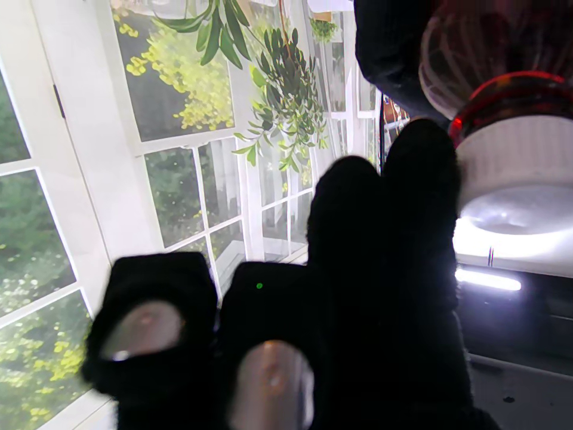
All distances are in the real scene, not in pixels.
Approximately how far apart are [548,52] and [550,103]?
22mm

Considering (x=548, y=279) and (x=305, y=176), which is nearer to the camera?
(x=305, y=176)

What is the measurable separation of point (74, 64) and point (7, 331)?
33.4 cm

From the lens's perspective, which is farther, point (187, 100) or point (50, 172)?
point (187, 100)

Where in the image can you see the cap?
[524, 160]

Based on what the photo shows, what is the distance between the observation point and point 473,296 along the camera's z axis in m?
2.38

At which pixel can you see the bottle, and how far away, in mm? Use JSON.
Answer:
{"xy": [518, 42], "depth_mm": 99}

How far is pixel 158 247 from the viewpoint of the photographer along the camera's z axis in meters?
0.56

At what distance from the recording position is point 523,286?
2234 millimetres

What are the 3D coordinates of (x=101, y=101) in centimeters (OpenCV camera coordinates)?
(-24.3, -15.0, 44.6)

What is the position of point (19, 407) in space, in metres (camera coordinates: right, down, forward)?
(-0.347, 0.251, 0.449)

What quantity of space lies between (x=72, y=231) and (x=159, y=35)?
0.30 metres

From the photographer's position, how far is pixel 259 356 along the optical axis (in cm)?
6.8

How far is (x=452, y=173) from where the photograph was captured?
0.299ft

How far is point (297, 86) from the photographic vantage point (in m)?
0.80

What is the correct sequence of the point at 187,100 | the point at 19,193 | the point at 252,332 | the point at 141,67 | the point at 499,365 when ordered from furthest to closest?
1. the point at 499,365
2. the point at 187,100
3. the point at 141,67
4. the point at 19,193
5. the point at 252,332

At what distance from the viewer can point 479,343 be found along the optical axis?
7.228 ft

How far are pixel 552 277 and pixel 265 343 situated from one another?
284.7cm

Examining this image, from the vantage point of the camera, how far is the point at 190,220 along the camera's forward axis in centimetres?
60.0
